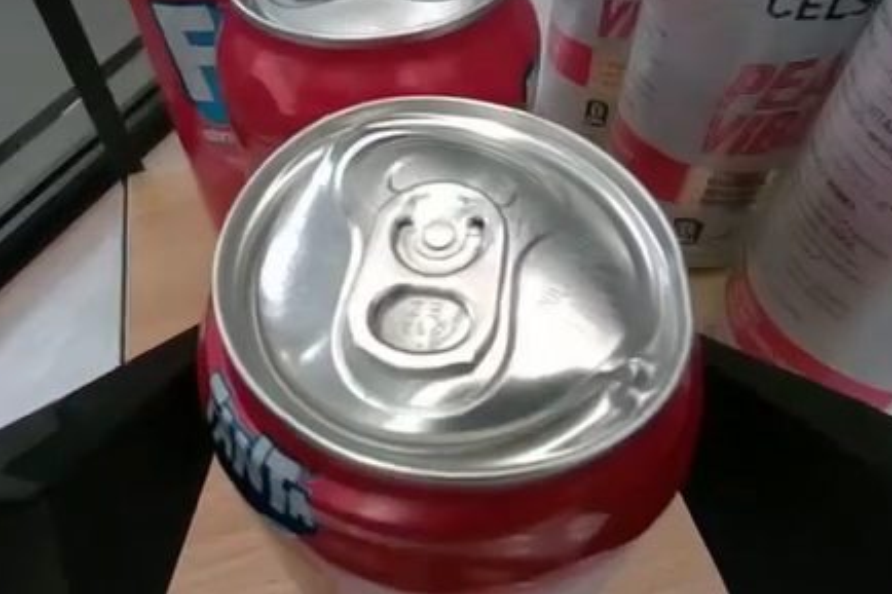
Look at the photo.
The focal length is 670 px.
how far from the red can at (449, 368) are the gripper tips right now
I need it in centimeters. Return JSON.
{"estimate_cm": 4.0}
